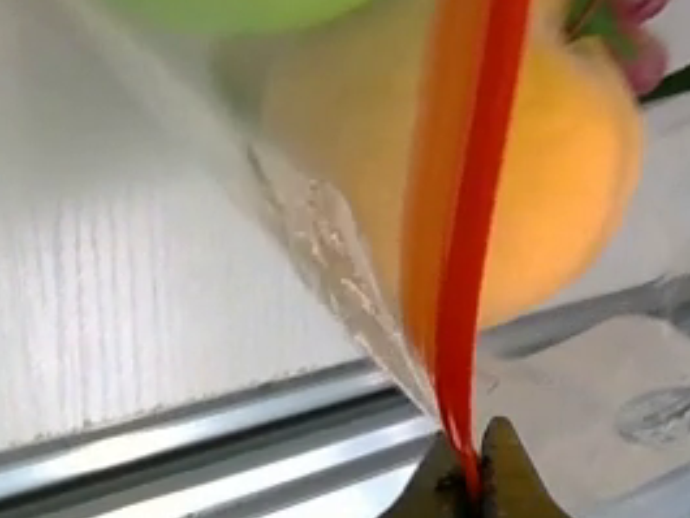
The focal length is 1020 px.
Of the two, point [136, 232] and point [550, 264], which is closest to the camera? point [550, 264]
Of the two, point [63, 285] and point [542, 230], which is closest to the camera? point [542, 230]
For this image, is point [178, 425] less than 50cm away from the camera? yes
